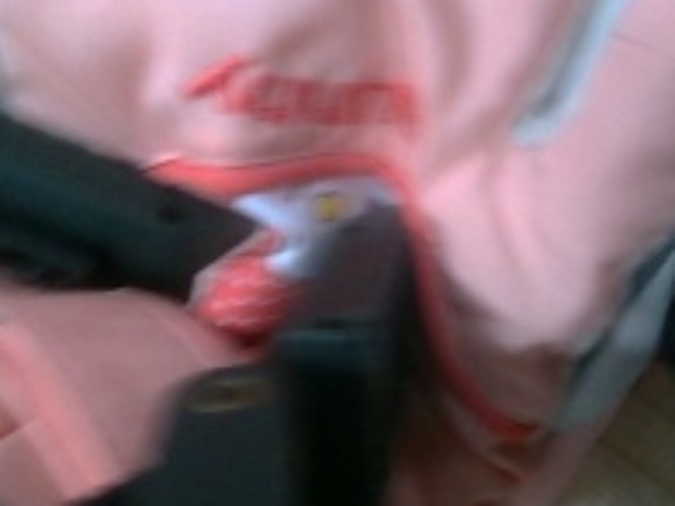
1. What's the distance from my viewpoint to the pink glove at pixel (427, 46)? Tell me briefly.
About 8.5 cm from the camera.
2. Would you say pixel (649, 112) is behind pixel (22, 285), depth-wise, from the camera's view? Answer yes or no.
no
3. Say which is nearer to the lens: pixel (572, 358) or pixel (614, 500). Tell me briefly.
The closer one is pixel (572, 358).
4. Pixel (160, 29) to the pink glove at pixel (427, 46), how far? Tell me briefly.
It comes to 3.1 cm.
